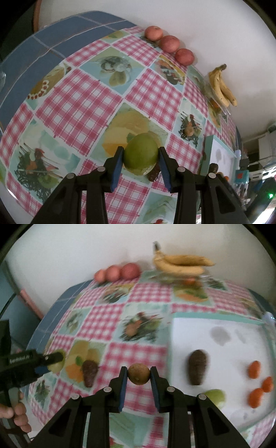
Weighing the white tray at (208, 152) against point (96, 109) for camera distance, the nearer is point (96, 109).
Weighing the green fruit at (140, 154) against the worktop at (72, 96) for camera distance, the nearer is the green fruit.
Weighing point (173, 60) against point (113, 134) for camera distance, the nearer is point (113, 134).
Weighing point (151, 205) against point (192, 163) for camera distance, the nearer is point (151, 205).
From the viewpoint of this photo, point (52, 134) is 0.125 m away.
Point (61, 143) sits 0.129 m from the camera.
